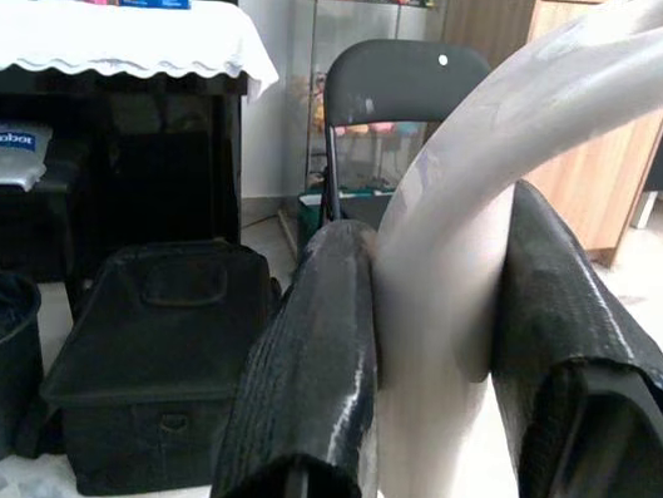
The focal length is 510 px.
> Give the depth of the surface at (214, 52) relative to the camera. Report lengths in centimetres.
100.7 centimetres
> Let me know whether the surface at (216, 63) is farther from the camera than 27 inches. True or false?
true
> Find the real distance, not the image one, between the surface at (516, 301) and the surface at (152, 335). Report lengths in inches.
39.0 inches
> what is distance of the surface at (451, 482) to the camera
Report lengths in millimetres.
102 millimetres
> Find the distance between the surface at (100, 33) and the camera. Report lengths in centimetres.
93.6 centimetres
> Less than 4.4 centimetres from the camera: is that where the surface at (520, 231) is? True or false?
false
